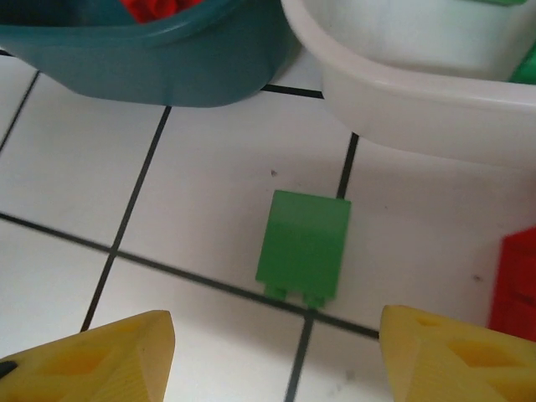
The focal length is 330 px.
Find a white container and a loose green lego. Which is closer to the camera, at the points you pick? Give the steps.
White container: at (419, 92), depth: about 8.5 cm
Loose green lego: at (304, 244), depth: about 12.8 cm
Comparison: 8.5 < 12.8
Answer: white container
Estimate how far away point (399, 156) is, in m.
0.14
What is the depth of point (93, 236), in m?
0.17
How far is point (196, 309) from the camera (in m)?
0.15
